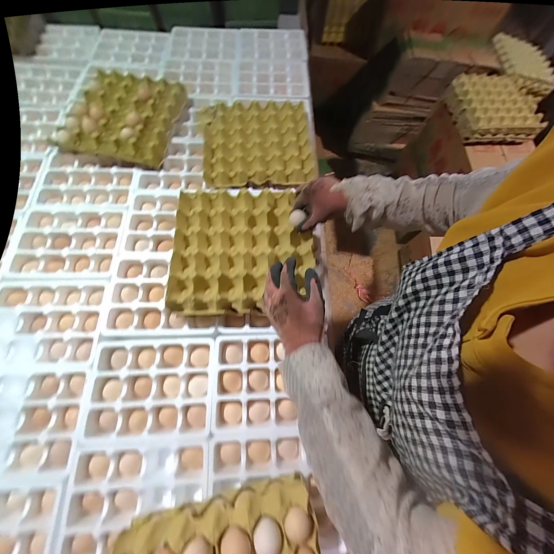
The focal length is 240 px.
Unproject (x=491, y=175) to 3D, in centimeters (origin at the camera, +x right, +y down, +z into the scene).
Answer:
(29.4, -13.9, 32.9)

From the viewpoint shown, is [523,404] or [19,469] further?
[19,469]

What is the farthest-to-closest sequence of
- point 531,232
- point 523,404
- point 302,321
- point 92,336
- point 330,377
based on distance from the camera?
point 92,336
point 302,321
point 330,377
point 531,232
point 523,404

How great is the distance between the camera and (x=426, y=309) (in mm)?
255

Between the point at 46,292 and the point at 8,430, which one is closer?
the point at 8,430

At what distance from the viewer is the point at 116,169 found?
66.8 cm

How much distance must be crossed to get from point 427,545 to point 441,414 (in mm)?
102

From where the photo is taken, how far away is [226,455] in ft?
1.507

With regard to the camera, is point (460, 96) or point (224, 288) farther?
point (460, 96)

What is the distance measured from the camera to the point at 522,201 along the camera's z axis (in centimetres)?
21.8

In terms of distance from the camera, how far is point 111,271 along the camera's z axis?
559 mm

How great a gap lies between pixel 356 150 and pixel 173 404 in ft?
7.230

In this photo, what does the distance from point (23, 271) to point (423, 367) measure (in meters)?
0.806

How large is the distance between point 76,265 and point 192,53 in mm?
907

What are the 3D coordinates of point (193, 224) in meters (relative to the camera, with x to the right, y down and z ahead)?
(-0.190, -0.119, 0.546)

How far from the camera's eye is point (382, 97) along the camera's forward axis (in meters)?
1.802

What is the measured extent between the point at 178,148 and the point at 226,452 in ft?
2.624

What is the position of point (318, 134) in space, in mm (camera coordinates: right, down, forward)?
(314, -1085, 1833)

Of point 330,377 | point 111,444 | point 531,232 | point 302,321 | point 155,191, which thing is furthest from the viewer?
point 155,191

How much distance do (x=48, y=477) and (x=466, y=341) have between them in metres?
0.684

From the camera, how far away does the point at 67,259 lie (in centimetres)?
58.2

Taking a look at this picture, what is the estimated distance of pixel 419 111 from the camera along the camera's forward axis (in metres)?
1.744

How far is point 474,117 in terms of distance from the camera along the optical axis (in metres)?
1.028
